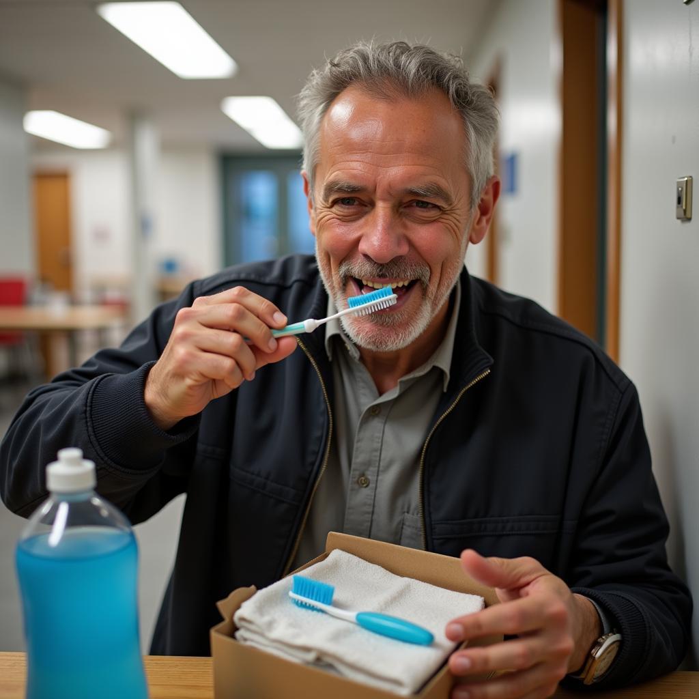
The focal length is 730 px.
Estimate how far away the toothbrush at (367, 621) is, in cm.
79.5
